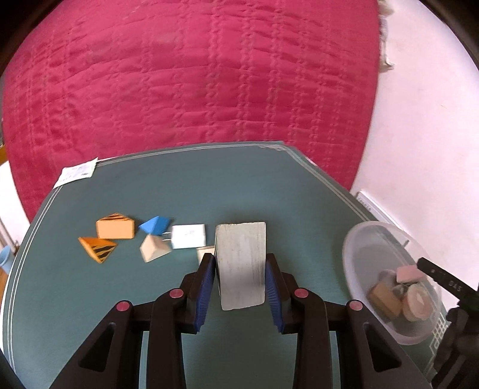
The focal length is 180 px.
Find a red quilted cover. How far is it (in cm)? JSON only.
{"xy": [194, 74], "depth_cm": 42.5}
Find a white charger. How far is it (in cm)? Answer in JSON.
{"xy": [189, 236], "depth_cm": 23.6}
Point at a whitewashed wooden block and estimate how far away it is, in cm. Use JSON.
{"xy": [241, 263], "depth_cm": 10.8}
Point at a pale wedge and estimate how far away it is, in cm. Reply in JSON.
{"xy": [154, 251], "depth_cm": 21.9}
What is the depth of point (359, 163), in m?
0.832
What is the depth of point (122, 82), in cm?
36.2
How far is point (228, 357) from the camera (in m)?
0.141
